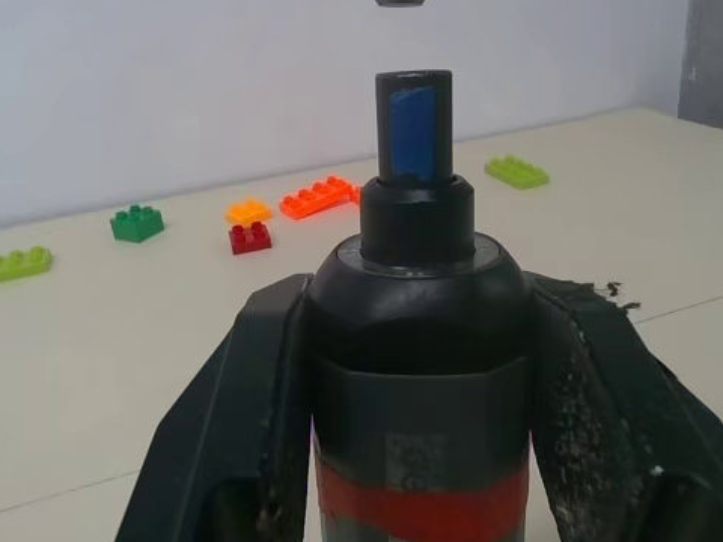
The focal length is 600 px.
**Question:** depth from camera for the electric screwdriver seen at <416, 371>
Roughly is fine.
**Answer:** 8 cm

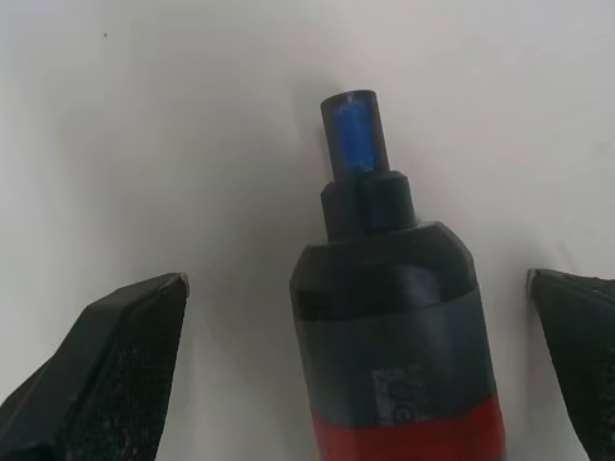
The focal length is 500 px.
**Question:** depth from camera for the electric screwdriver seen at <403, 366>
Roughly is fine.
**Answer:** 8 cm

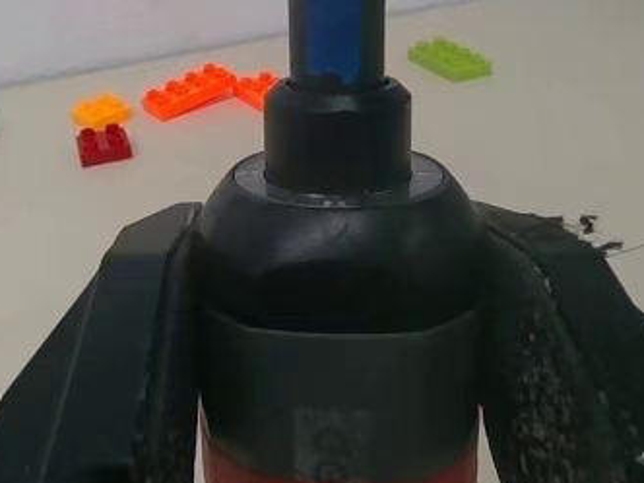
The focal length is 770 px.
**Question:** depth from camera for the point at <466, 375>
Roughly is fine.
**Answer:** 9 cm

